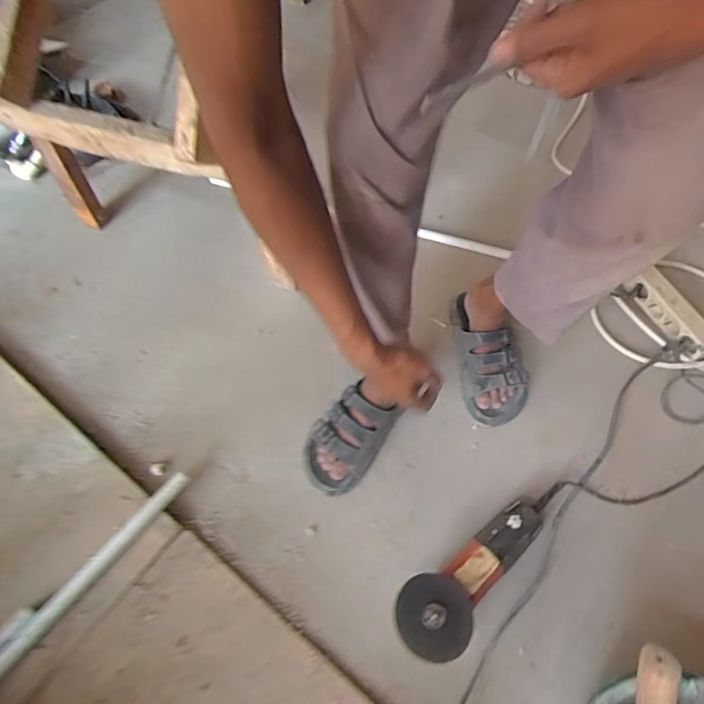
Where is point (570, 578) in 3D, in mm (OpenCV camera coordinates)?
(334, 347, 743)

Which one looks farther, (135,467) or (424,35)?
(135,467)

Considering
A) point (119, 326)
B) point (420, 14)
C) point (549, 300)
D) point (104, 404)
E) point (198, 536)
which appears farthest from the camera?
point (119, 326)

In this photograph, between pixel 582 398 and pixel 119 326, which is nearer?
pixel 582 398

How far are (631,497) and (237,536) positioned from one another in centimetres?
64.5

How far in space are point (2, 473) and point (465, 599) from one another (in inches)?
28.68

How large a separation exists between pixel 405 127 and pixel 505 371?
542 mm

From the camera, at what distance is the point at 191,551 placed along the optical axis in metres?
0.74

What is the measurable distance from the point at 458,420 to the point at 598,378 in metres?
0.28

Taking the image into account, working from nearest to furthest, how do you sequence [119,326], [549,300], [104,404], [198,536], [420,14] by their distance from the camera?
[420,14] → [549,300] → [198,536] → [104,404] → [119,326]

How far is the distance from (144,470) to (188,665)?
301 millimetres

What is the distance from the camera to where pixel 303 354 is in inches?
35.94

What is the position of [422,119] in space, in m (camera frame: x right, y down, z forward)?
(0.065, -0.212, 0.443)

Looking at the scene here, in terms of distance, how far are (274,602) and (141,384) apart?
0.46 m

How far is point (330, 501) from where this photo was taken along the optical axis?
0.80 metres

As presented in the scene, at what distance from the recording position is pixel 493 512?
0.78 metres

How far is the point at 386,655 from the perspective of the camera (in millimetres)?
679

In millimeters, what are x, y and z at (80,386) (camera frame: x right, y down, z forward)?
(-498, 63, 890)

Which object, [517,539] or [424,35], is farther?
[517,539]

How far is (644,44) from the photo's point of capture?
0.30 metres

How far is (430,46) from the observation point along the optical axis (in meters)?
0.40

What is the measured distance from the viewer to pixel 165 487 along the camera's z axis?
77.1 cm

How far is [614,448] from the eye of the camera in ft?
2.76
